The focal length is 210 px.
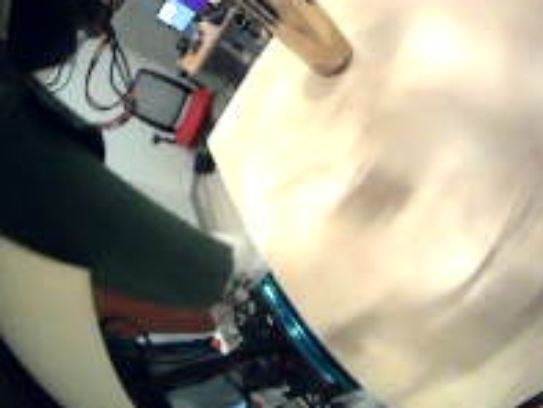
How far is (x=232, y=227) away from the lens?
6.326 ft

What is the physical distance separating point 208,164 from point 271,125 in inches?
82.51

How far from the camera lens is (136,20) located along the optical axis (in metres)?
1.441

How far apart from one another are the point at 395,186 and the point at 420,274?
0.372ft

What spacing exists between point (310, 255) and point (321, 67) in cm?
31.7

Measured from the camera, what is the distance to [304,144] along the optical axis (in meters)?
0.357

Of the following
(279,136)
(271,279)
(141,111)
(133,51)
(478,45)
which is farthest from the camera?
(133,51)

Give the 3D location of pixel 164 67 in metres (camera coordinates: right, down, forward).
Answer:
(-1.465, -1.569, 2.129)

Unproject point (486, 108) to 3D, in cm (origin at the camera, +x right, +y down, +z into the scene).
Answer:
(25.2, -8.6, 14.4)

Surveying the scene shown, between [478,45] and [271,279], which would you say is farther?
[271,279]

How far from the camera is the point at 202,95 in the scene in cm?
144.9

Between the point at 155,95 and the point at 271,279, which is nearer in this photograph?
the point at 271,279

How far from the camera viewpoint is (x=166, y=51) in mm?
1925

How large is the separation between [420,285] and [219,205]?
2.060 meters

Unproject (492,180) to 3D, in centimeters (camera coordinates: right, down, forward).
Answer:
(23.4, 0.0, 15.1)

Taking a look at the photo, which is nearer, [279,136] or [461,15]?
[461,15]

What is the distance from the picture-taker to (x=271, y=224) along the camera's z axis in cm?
39.9

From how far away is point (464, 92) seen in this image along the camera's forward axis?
16.0 cm

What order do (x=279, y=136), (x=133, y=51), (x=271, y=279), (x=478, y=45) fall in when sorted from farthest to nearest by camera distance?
(x=133, y=51)
(x=271, y=279)
(x=279, y=136)
(x=478, y=45)

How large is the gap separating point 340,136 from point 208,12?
177.4 cm

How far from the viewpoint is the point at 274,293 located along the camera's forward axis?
0.457 metres

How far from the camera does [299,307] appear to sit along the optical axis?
1.108ft

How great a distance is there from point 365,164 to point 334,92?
0.148m
